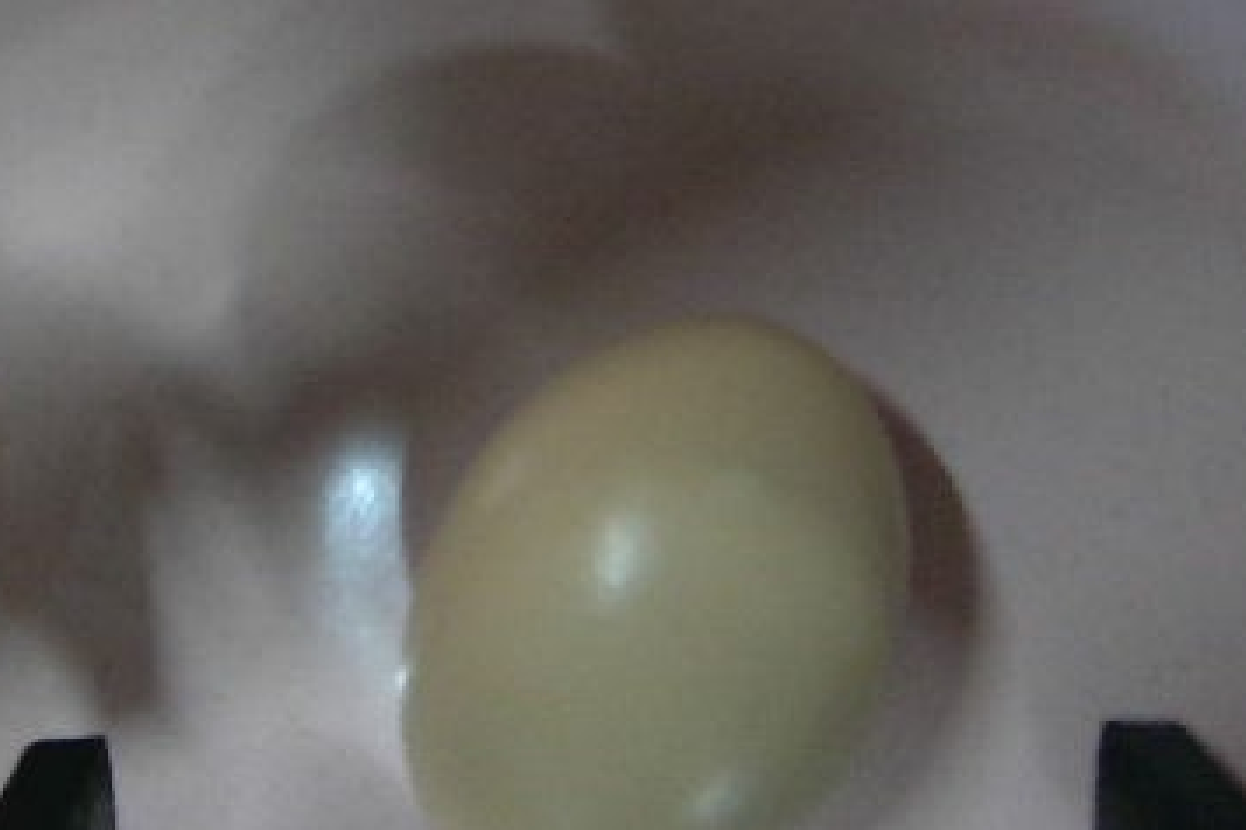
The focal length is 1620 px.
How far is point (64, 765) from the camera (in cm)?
13.9
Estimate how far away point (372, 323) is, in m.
0.16
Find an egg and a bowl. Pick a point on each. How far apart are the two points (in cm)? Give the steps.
Egg: pixel (663, 572), depth ≈ 13.4 cm
Bowl: pixel (33, 365), depth ≈ 14.7 cm
Offset across the image ≈ 5.8 cm
Depth offset = 14.7 - 13.4 = 1.3 cm
Straight-line distance = √(offset across the image² + depth offset²) = √(5.8² + 1.3²) = 5.9 cm
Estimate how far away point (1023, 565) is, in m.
0.16
